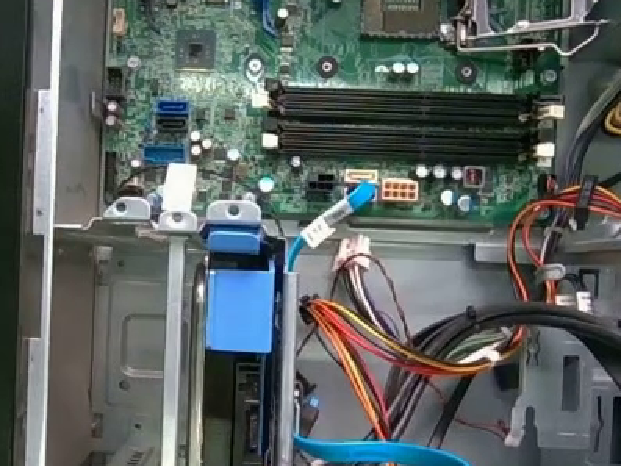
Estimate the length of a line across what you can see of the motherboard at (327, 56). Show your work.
Real size ≈ 24.9 cm
Endpoints: (107, 53), (561, 61)
Size in the image = √((561 - 107)² + (61 - 53)²) = 454 px
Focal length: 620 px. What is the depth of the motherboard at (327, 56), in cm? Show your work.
Distance = focal length · real size / size in the image = 620 · 24.9 / 454 = 34.0 cm
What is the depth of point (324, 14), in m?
0.340
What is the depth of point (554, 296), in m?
0.313
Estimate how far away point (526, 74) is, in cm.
33.6
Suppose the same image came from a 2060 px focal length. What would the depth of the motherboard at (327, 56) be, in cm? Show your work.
Distance = focal length · real size / size in the image = 2060 · 24.9 / 454 = 113.0 cm
